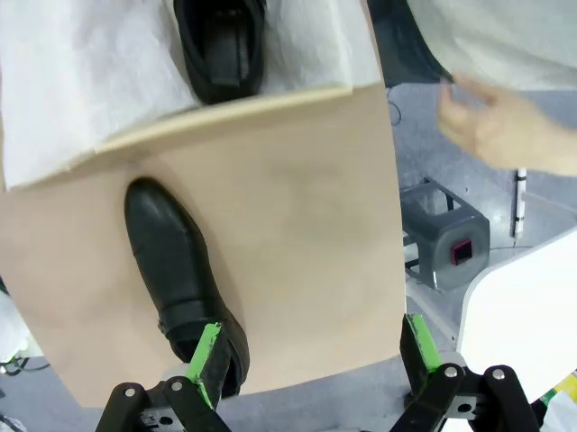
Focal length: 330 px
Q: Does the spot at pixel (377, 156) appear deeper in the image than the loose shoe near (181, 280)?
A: yes
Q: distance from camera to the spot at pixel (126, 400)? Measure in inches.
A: approx. 3.3 in
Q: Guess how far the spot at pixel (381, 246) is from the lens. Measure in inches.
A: approx. 16.4 in
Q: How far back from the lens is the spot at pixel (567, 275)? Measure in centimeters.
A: approx. 48.4 cm
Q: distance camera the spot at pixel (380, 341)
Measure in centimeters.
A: approx. 47.1 cm
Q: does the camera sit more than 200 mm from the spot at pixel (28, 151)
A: yes
